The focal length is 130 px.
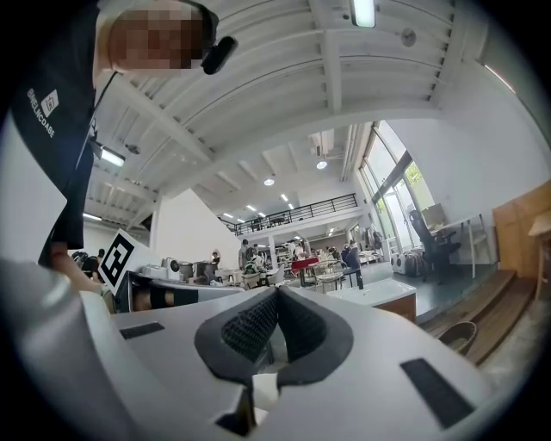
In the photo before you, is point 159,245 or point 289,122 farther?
point 159,245

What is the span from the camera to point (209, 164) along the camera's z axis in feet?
6.407

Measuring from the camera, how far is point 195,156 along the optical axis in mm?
1955

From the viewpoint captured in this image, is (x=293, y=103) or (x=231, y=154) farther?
(x=231, y=154)

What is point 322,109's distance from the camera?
1.464 m

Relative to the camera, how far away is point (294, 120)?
157.2cm

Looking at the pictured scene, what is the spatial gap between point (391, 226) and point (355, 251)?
351.8 cm

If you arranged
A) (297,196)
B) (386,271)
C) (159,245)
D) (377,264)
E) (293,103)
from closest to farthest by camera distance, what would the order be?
1. (293,103)
2. (159,245)
3. (386,271)
4. (377,264)
5. (297,196)

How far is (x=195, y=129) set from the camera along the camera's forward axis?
150.0 cm

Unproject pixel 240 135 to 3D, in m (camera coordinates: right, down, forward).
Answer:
(-0.608, -1.381, 1.805)

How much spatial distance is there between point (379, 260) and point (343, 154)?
525.0 cm

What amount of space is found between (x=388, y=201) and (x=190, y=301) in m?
6.088

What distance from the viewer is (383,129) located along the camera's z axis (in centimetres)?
307.5

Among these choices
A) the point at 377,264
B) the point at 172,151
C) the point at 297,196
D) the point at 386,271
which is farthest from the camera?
the point at 297,196

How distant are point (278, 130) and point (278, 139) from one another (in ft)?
0.442

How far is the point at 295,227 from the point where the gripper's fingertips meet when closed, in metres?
6.880

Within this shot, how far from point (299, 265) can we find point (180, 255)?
3248 millimetres

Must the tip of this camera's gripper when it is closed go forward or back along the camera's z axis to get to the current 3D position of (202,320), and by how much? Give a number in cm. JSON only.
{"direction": "back", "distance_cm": 5.4}

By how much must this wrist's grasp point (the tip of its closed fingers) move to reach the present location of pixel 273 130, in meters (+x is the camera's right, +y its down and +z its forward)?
(-0.074, -1.377, 1.541)

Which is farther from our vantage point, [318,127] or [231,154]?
[231,154]

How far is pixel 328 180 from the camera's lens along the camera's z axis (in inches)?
281.97

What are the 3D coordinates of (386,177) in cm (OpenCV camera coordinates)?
(401.2, -166.1, 389.2)

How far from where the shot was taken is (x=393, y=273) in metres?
2.718

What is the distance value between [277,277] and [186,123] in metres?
2.709

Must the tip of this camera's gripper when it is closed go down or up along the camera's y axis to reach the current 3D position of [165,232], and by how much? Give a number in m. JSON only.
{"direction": "down", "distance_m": 0.195}

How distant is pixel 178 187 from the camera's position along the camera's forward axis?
7.320ft

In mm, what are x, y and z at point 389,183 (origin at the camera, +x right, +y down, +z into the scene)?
(4043, -1414, 3826)
